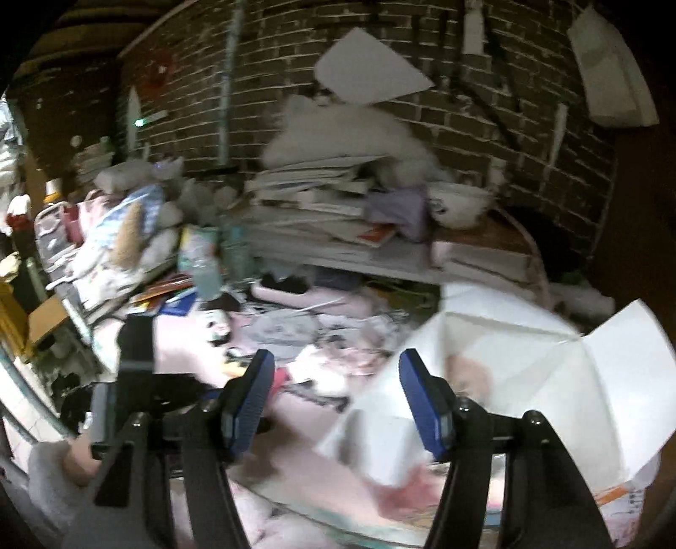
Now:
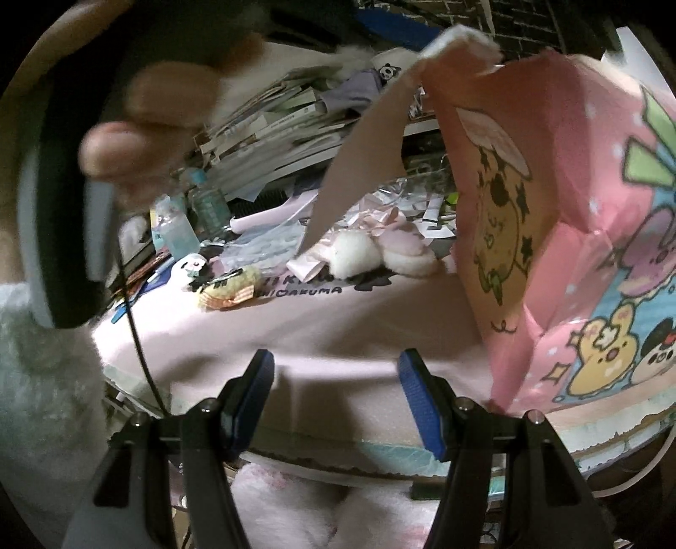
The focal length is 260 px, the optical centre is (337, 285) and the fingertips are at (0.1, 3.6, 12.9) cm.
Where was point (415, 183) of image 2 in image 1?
[412, 316]
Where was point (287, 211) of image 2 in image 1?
[304, 301]
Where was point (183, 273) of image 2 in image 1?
[210, 331]
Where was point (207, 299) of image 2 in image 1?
[229, 371]
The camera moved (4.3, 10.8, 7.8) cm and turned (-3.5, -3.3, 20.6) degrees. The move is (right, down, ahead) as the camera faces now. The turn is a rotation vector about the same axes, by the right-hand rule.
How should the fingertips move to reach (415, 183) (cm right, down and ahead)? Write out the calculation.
In image 1: (412, 316)
Lens distortion: too large to triangulate
Estimated depth ≈ 30.5 cm
Right of the camera ≈ 10.0 cm
Down from the camera ≈ -13.1 cm
Offset = (right, down, depth) − fingertips = (10.0, -13.1, 30.5) − (0.1, 3.6, 12.9) = (9.9, -16.7, 17.6) cm
Between the fingers? no
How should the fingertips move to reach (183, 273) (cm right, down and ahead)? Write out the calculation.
In image 1: (210, 331)
Lens distortion: too large to triangulate
Estimated depth ≈ 24.5 cm
Right of the camera ≈ -16.6 cm
Down from the camera ≈ -1.4 cm
Offset = (right, down, depth) − fingertips = (-16.6, -1.4, 24.5) − (0.1, 3.6, 12.9) = (-16.7, -5.0, 11.6) cm
Between the fingers? no
